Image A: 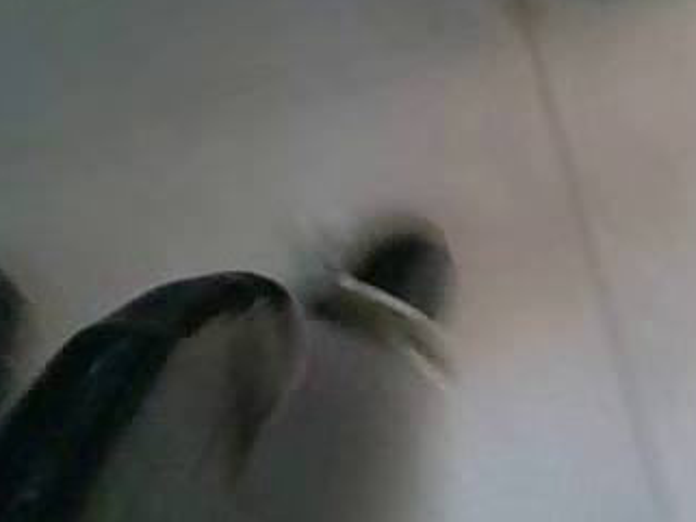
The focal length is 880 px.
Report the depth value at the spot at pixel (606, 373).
620 mm
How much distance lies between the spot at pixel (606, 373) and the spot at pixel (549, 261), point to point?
92 mm
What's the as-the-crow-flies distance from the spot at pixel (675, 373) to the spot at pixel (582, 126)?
192 mm
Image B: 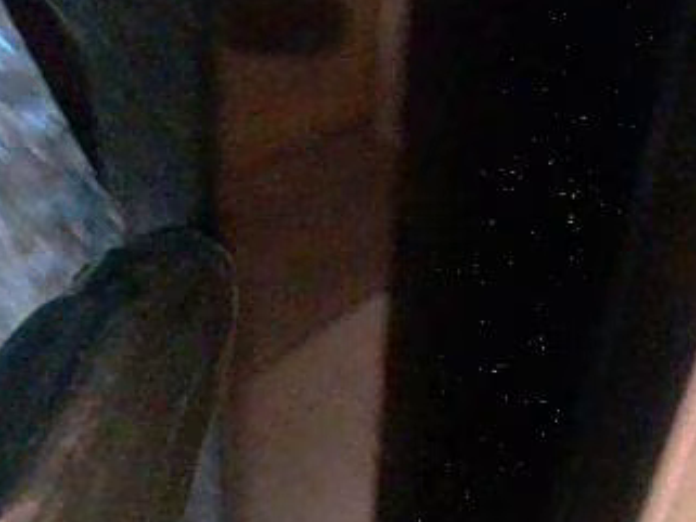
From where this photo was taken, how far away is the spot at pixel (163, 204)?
110 mm
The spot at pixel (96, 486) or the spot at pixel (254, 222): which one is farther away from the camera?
the spot at pixel (254, 222)
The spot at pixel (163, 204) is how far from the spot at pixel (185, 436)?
33 mm
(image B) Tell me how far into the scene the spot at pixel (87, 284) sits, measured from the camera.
84 mm
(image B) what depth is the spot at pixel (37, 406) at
67 mm
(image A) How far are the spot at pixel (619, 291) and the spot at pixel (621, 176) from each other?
83 mm
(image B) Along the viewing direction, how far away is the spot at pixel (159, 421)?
80 mm
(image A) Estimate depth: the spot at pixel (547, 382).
623 mm
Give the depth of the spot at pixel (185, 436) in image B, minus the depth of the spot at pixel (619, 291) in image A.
-527 mm
